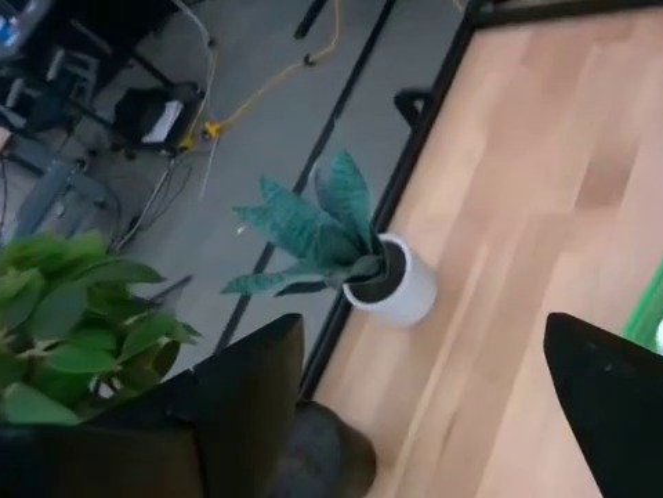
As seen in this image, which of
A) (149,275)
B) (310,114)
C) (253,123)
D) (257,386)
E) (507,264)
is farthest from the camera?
(253,123)

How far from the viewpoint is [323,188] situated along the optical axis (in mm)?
465

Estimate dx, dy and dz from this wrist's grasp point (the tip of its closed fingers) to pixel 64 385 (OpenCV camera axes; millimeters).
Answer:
(-149, 45, 119)

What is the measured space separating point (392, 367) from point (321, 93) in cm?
226.1

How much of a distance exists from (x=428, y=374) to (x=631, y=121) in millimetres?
384

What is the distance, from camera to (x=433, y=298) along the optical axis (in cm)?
54.0

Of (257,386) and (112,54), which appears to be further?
(112,54)

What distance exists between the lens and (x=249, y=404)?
0.235 feet

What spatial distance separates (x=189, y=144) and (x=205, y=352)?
1.63 metres

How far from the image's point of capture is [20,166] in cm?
311.8

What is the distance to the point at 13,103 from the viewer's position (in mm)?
3402

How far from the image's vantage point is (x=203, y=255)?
8.204 feet

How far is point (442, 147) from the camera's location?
0.65 meters

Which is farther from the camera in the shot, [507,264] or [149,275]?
[507,264]

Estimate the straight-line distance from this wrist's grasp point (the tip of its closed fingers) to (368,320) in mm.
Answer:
489

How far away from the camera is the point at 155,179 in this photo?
323.1 cm

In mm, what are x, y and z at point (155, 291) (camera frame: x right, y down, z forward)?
(-975, 236, 2608)

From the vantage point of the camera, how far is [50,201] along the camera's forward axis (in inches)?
120.63

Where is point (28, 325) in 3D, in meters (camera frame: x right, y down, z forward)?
(-0.143, 0.036, 0.226)

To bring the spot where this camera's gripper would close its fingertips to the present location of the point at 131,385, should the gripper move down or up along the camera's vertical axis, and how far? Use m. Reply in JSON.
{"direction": "down", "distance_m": 0.056}

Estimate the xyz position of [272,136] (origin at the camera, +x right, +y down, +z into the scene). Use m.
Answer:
(-0.330, -0.649, 2.633)

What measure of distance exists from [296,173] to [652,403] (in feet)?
7.65

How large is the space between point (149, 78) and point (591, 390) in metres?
4.22

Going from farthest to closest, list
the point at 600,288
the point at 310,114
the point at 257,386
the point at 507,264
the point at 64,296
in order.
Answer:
the point at 310,114, the point at 507,264, the point at 600,288, the point at 64,296, the point at 257,386

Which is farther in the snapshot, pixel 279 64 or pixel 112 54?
pixel 112 54

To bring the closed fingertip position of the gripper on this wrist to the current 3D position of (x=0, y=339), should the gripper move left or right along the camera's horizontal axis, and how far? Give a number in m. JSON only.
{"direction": "left", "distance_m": 0.170}

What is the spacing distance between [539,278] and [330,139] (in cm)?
193.7
